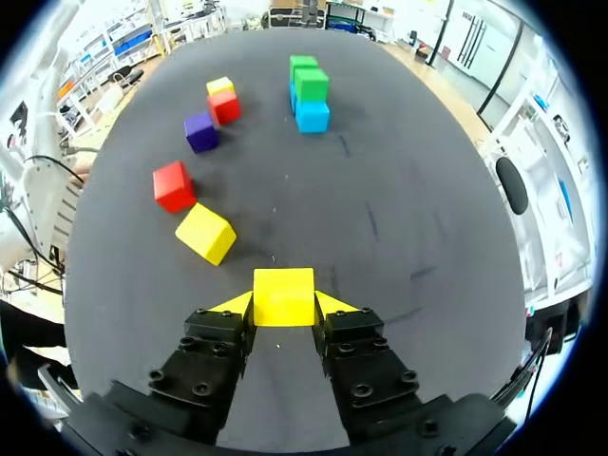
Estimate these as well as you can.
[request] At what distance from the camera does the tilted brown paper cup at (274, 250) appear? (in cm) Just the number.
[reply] not in the image
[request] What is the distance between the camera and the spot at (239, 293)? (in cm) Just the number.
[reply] 14.4
